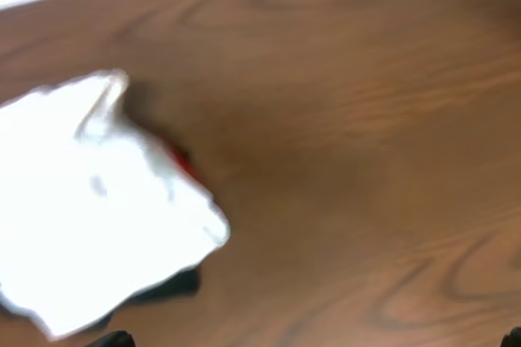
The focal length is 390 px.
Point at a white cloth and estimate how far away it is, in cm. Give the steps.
Pixel: (87, 219)
Endpoints: (10, 102), (123, 301)
Span in pixels = √((123 - 10)² + (301 - 102)²) = 229 px
Actual span ≈ 20.7 cm
Distance from the camera = focal length × actual span / span in pixels = 390 × 20.7 / 229 = 35.3 cm
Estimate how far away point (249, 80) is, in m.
0.52
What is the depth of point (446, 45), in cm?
55.2
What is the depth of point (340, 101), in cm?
52.1
